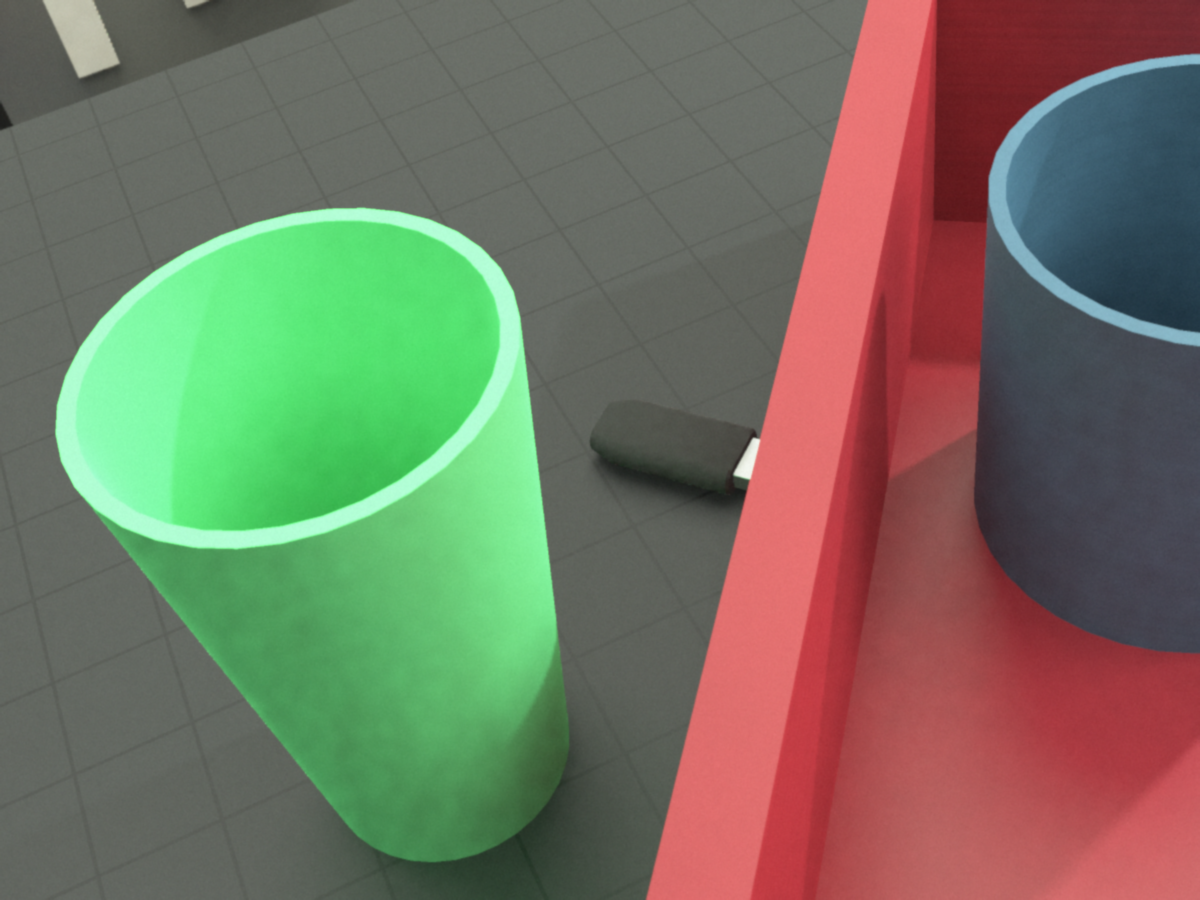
How far back from the lens is the cup @ (378, 589)?
=> 227 mm
the cup @ (378, 589), width
=> 66 mm
